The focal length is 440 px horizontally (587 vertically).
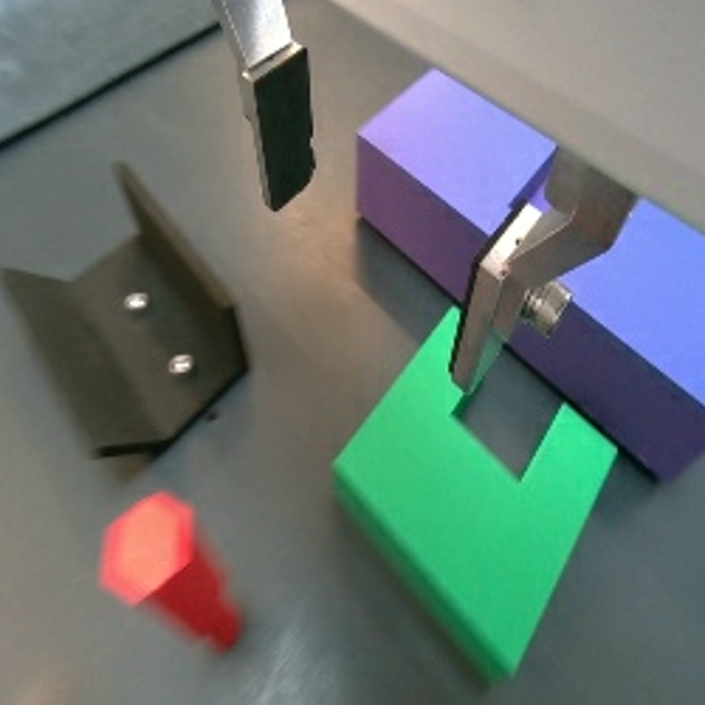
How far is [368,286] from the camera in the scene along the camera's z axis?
0.973 feet

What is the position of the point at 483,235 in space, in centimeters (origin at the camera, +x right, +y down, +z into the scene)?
(7.3, -4.9, 24.7)

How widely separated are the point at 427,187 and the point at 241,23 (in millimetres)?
147

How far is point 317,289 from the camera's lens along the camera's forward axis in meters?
0.29

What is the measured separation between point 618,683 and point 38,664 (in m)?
0.26

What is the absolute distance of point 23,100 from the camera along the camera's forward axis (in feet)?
1.16

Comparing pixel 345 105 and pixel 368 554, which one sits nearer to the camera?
pixel 368 554

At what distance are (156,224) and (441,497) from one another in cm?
19.3

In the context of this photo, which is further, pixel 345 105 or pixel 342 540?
pixel 345 105

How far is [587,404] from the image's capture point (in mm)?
248

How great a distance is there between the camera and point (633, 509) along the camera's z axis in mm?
234

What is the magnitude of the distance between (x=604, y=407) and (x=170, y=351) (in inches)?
9.84

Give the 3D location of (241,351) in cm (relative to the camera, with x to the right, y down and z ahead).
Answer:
(-6.4, -0.1, 25.0)

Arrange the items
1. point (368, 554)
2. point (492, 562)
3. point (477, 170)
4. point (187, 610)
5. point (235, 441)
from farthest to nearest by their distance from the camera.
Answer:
point (477, 170), point (235, 441), point (368, 554), point (492, 562), point (187, 610)

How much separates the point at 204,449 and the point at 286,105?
15.0 centimetres

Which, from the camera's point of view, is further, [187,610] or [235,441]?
[235,441]

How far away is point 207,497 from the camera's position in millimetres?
232

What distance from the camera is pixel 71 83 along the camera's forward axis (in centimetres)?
36.9

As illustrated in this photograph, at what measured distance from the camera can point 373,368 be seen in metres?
0.27

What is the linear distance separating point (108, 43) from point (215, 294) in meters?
0.28

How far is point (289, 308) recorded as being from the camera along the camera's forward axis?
287 millimetres

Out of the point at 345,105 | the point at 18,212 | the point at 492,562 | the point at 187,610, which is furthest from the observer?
the point at 345,105

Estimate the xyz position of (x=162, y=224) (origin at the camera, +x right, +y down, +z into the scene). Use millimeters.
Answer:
(-109, -55, 249)
